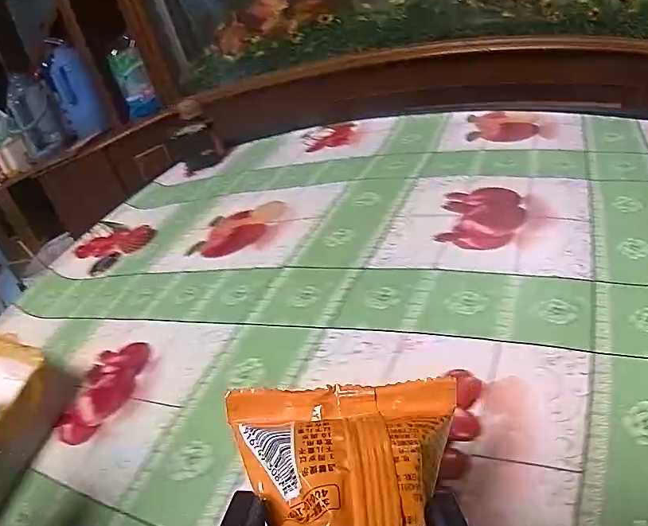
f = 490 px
Would you say the spot at pixel x=405, y=509 lies more than 20 centimeters from where the camera is? -> Nope
Would you say the spot at pixel x=308, y=378 lies more than 10 centimeters from where the camera is? -> Yep
Would you say the orange snack packet seen at x=353, y=508 lies more than 6 centimeters from where the camera is? -> Yep
Would you say the spot at pixel x=34, y=121 lies more than 90 centimeters from where the camera is? -> Yep
Would you say the spot at pixel x=533, y=391 lies more than 10 centimeters from where the camera is? -> Yep
